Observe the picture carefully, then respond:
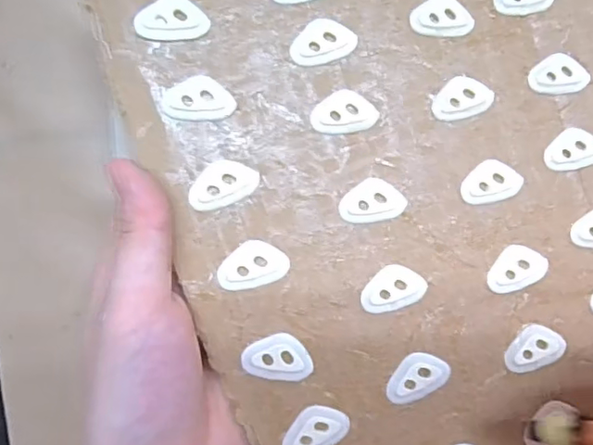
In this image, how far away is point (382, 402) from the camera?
227 mm

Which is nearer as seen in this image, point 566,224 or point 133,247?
point 133,247

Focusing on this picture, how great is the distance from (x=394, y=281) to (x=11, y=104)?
17.8 cm

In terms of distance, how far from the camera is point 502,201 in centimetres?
23.2

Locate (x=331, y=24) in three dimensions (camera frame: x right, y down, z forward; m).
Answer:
(0.014, -0.077, 0.227)

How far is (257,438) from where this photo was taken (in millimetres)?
223

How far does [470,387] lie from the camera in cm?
23.0

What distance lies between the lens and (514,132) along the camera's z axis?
23.3cm

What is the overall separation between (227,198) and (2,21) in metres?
0.132

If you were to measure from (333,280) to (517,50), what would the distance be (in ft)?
0.402

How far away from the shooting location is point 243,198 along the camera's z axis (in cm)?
22.4

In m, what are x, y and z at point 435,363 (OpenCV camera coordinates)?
(0.055, 0.055, 0.228)

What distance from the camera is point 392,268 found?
228 mm

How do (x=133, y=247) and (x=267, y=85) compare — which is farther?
(x=267, y=85)

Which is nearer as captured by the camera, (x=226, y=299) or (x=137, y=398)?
(x=137, y=398)

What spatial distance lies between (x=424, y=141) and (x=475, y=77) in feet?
0.114

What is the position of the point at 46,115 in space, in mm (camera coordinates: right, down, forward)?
(-105, -46, 261)

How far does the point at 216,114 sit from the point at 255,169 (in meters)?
0.025

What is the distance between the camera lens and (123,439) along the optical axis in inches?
7.67

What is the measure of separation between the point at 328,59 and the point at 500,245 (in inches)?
4.00

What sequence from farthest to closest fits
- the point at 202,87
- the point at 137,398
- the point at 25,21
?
1. the point at 25,21
2. the point at 202,87
3. the point at 137,398

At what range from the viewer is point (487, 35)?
233mm

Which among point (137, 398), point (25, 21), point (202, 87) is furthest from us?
point (25, 21)
